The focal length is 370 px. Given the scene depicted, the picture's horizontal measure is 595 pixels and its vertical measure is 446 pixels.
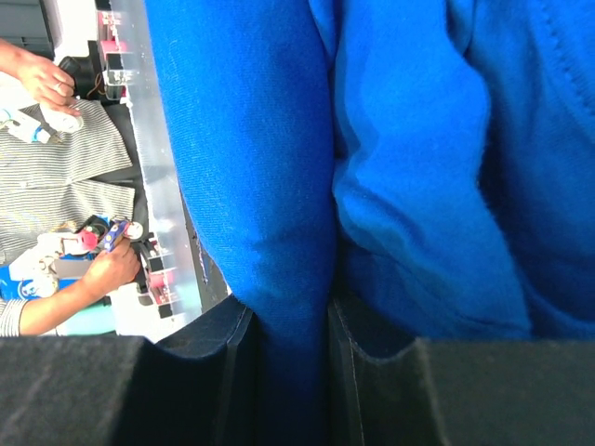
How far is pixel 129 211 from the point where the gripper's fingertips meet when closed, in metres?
0.82

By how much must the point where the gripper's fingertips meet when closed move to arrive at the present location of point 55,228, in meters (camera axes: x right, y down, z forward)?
(-0.534, -0.017, 0.649)

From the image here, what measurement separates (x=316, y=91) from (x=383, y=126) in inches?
0.80

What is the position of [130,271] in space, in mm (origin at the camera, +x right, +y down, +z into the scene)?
(-389, 104, 845)

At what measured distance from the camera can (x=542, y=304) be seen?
0.07 metres

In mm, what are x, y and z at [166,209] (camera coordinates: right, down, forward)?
(-197, -26, 550)

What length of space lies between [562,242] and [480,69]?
0.128 ft

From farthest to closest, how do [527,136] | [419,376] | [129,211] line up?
1. [129,211]
2. [527,136]
3. [419,376]

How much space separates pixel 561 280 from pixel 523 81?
0.04 meters

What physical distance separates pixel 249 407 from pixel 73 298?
84.7 cm

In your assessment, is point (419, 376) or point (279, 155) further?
point (279, 155)

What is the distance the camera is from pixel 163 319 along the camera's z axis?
0.80 meters

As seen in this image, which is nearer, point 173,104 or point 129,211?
point 173,104

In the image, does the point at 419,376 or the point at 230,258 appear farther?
the point at 230,258

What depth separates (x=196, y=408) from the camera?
56 millimetres

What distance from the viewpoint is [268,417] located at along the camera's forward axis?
11.0cm

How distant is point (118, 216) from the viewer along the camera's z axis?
0.85m

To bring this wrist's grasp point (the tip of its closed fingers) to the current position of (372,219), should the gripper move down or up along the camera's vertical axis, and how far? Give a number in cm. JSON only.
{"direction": "up", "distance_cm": 2.1}

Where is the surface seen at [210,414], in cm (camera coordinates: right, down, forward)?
(-1.4, 3.1, 6.0)

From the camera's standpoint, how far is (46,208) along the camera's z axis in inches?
30.76

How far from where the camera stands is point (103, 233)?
809 mm

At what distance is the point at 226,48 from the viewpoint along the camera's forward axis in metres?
0.09

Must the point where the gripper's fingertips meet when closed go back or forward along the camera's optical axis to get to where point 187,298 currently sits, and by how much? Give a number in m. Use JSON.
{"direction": "forward", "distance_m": 0.382}

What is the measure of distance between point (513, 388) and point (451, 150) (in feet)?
0.19

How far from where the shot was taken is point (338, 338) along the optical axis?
0.08m

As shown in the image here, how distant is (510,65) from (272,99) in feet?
0.17

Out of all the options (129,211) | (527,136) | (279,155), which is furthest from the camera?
(129,211)
